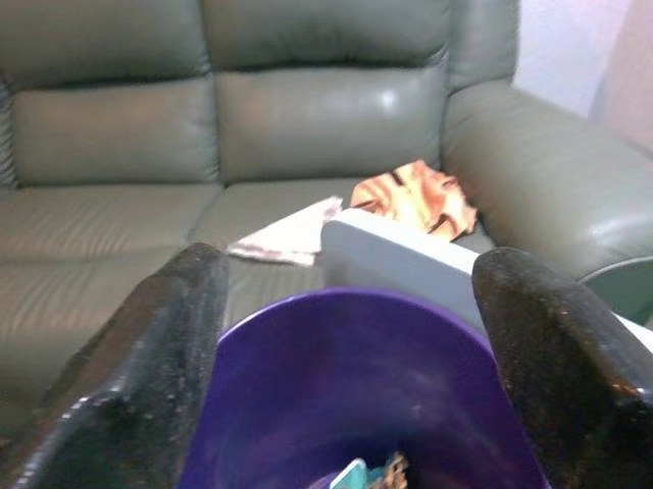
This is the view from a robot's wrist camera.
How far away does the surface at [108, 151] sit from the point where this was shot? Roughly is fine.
It's about 95 cm away.
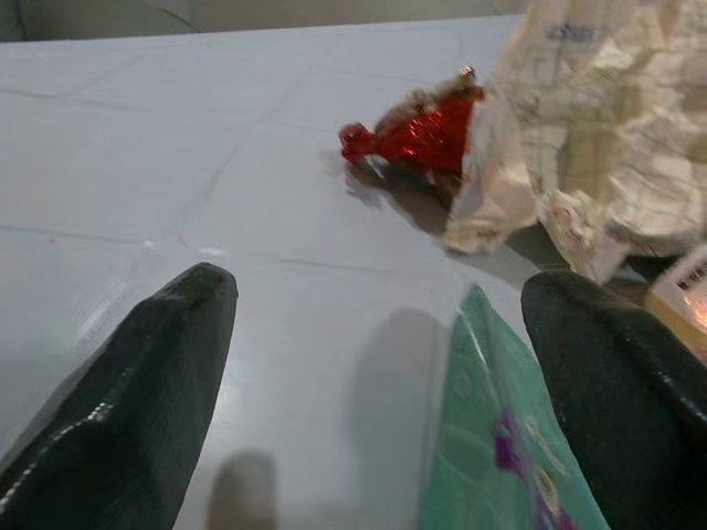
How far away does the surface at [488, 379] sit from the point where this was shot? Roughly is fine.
It's about 13 cm away.
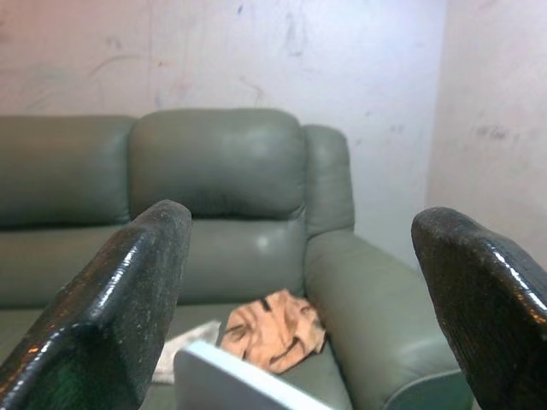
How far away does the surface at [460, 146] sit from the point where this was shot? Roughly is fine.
It's about 113 cm away.
